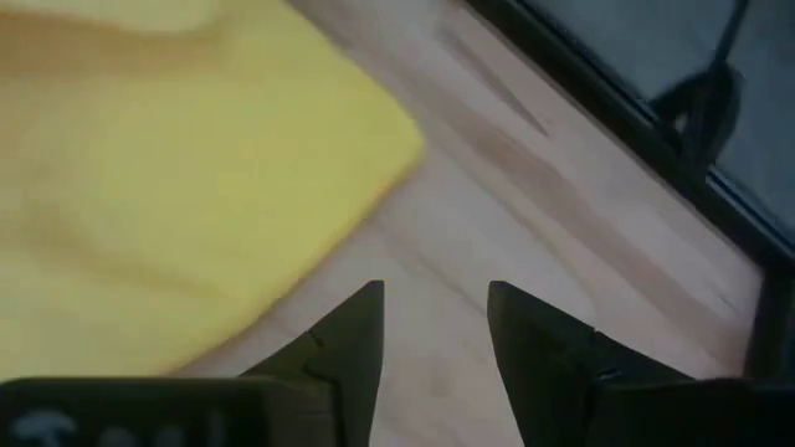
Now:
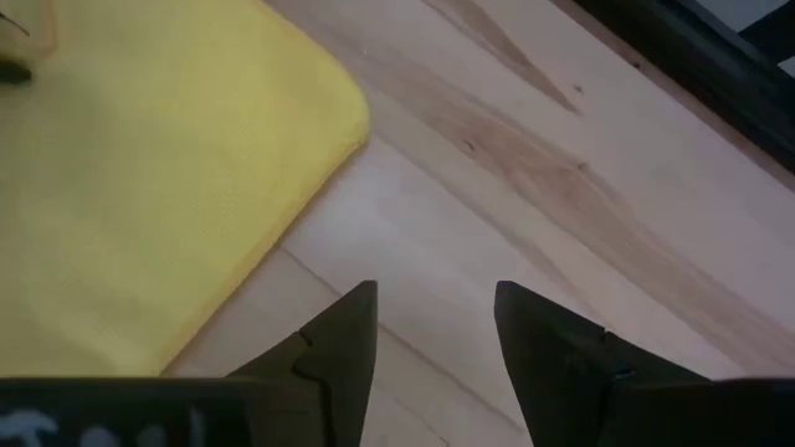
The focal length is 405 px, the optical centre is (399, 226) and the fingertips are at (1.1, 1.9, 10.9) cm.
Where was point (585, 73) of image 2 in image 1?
[552, 113]
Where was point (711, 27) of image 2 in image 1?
[628, 95]
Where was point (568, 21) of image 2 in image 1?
[539, 79]
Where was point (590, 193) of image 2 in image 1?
[561, 187]
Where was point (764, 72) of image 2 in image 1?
[661, 127]
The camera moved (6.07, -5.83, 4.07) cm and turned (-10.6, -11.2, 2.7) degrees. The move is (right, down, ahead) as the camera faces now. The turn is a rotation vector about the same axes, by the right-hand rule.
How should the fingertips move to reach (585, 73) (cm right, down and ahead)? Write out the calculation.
In image 1: (552, 113)
Lens distortion: small
With the camera's turn undone = (552, 113) rotated by (10.6, 11.2, -2.7) degrees = (660, -2)
Shift in x = 660 - 585 = 75 px
Pixels from centre = 660 - 399 = 261 px
Depth = (focal length × move right - pixels from centre × move ahead) / shift = (405 × 6.07 - 261 × 4.07) / 75 = (2458.35 - 1062.27) / 75 = 1396.08 / 75 = 18.6 cm
Right of the camera = (x - centre x) × depth / focal length = (585 - 399) × 18.6 / 405 = 8.5 cm
Down from the camera = (y - centre y) × depth / focal length = (73 - 226) × 18.6 / 405 = -7.0 cm
Offset = (right, down, depth) - fingertips = (8.5, -7.0, 18.6) - (1.1, 1.9, 10.9) = (7.4, -8.9, 7.7) cm
If I closed now, would that point be between the fingertips? no
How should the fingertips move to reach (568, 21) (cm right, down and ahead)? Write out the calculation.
In image 1: (539, 79)
Lens distortion: small
With the camera's turn undone = (539, 79) rotated by (10.6, 11.2, -2.7) degrees = (645, -44)
Shift in x = 645 - 568 = 77 px
Pixels from centre = 645 - 399 = 246 px
Depth = (focal length × move right - pixels from centre × move ahead) / shift = (405 × 6.07 - 246 × 4.07) / 77 = (2458.35 - 1001.22) / 77 = 1457.13 / 77 = 18.9 cm
Right of the camera = (x - centre x) × depth / focal length = (568 - 399) × 18.9 / 405 = 7.9 cm
Down from the camera = (y - centre y) × depth / focal length = (21 - 226) × 18.9 / 405 = -9.6 cm
Offset = (right, down, depth) - fingertips = (7.9, -9.6, 18.9) - (1.1, 1.9, 10.9) = (6.8, -11.5, 8.0) cm
If I closed now, would that point be between the fingertips? no
